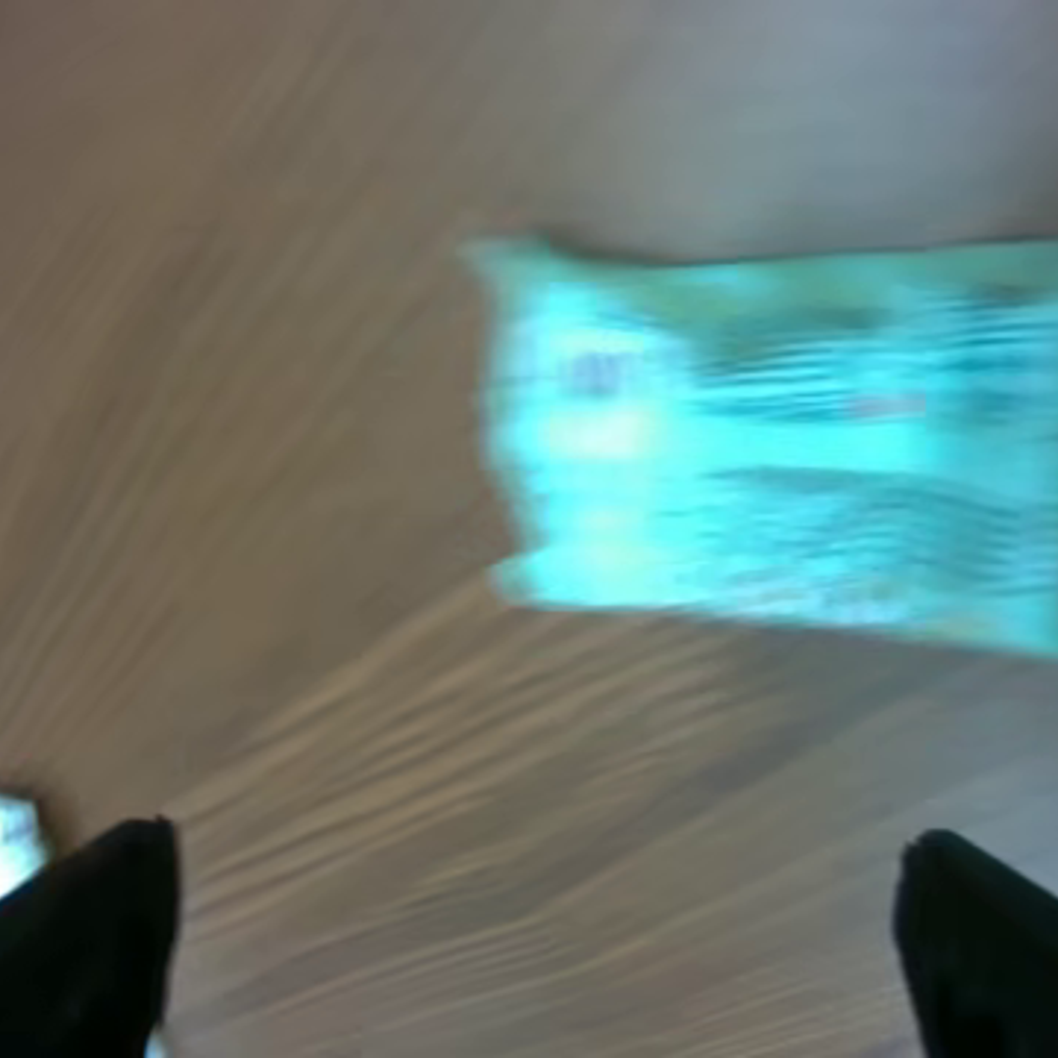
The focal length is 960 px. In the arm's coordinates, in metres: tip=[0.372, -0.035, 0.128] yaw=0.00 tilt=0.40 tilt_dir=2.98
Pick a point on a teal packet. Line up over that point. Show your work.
Teal packet: pixel (821, 439)
Where the gripper would land: (781, 479)
Gap right in the image ≈ 0.008 m
Gap up in the image ≈ 0.010 m
Image right, in the arm's axes = (cos(yaw), sin(yaw)) = (cos(0.00), sin(0.00)) = (1.000, 0.000)
Image up, in the arm's axes = (-sin(yaw), cos(yaw)) = (0.000, 1.000)
Move = gap right × image right + gap up × image up = 0.008 × (1.000, 0.000) + 0.010 × (0.000, 1.000) = (0.008, 0.010) m
Goal = tip + move = (0.372, -0.035) + (0.008, 0.010) = (0.380, -0.025) m
Length of the move = √(0.008² + 0.010²) = 0.013 m
Lined up before the move (within 0.02 m)? 0.013 < 0.02, so yes
